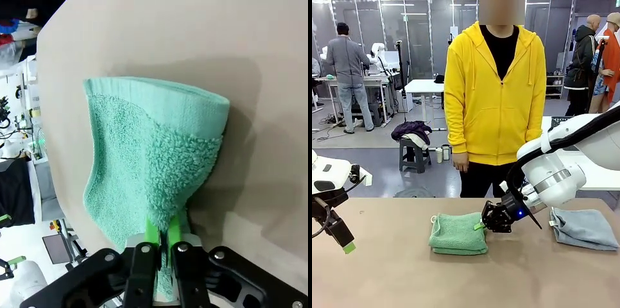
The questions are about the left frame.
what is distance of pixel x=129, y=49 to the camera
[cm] About 20.2 cm from the camera.
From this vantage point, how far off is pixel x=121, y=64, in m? It's 0.220 m away.
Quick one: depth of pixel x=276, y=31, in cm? About 9.4 cm.
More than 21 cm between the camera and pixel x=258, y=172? no
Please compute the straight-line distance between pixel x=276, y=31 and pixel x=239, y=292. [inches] About 4.9 in, straight-line.
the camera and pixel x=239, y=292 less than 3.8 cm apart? no
